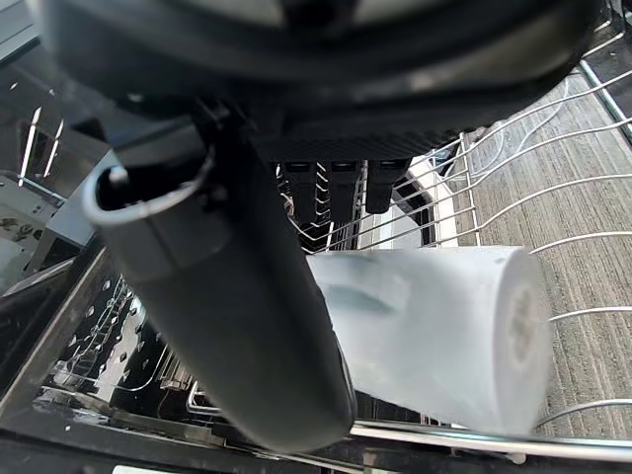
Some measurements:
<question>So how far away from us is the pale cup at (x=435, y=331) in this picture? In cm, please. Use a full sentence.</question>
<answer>Looking through the camera, the pale cup at (x=435, y=331) is about 10.0 centimeters away.</answer>
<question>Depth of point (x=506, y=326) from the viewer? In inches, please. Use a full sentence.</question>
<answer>From where the picture was taken, point (x=506, y=326) is about 3.8 inches away.</answer>
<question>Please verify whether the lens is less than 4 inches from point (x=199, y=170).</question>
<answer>yep</answer>
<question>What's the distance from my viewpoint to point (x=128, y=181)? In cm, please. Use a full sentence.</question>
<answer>The z-distance from the camera to point (x=128, y=181) is 5.2 centimeters.</answer>
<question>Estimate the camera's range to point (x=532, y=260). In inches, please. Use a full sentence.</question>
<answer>From the viewpoint of this photo, point (x=532, y=260) is 4.3 inches away.</answer>
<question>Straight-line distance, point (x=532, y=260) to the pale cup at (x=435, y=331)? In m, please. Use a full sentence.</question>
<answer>Measured in 3D, the distance from point (x=532, y=260) to the pale cup at (x=435, y=331) is 0.047 meters.</answer>
